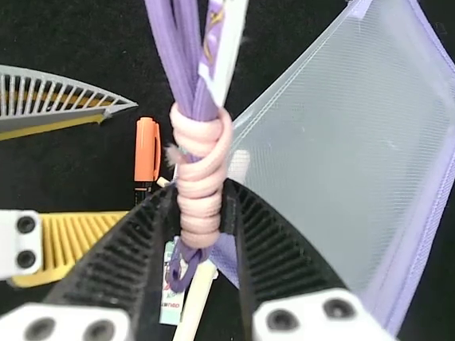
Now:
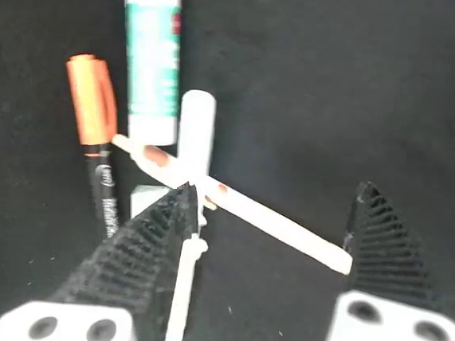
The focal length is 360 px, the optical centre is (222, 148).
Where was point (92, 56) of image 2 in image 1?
[152, 119]
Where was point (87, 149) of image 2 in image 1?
[138, 185]
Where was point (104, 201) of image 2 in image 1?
hidden
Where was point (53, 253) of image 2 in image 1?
hidden
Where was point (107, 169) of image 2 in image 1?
hidden
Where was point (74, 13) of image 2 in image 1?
[142, 91]
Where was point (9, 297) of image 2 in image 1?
hidden
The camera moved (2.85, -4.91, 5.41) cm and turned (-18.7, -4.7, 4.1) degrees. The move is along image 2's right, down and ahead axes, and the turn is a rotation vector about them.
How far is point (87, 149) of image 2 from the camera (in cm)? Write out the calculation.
Match in image 1: (138, 185)
Lens distortion: small
Without the rotation = (138, 185) rotated by (18.7, 4.7, -4.1) degrees = (166, 71)
Parallax in x = 166 - 87 = 79 px
Pixels from centre = 166 - 222 = -56 px
Depth = (focal length × move right - pixels from centre × move ahead) / parallax = (360 × 2.85 - (-56) × 5.41) / 79 = (1026 - (-302.96)) / 79 = 1328.96 / 79 = 16.8 cm
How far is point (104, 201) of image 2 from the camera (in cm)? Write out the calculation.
Match in image 1: hidden, so can't triangulate
Depth by eye ≈ 18.2 cm
